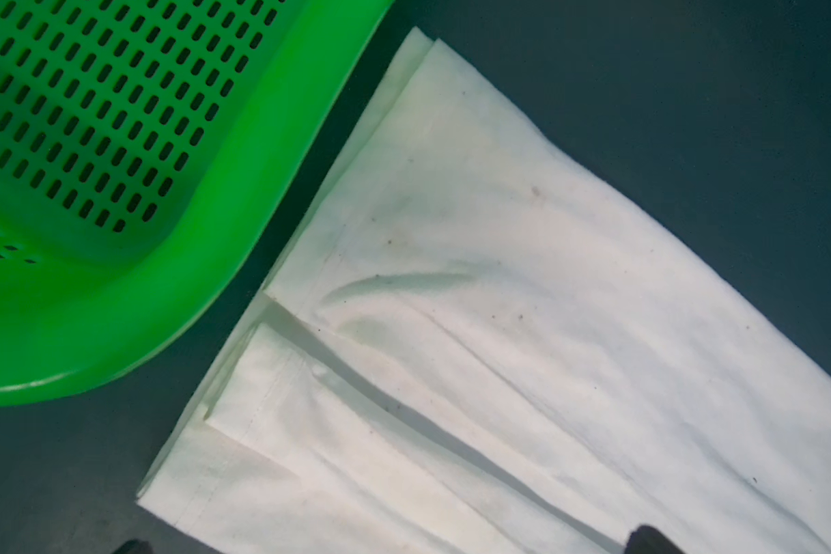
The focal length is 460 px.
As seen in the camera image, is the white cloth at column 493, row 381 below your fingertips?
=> no
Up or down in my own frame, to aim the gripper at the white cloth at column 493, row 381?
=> down
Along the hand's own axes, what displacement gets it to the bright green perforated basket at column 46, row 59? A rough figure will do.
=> left 13 cm / up 8 cm / forward 14 cm
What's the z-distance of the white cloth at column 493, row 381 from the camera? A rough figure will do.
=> 22 cm
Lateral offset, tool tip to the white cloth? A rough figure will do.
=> right 6 cm
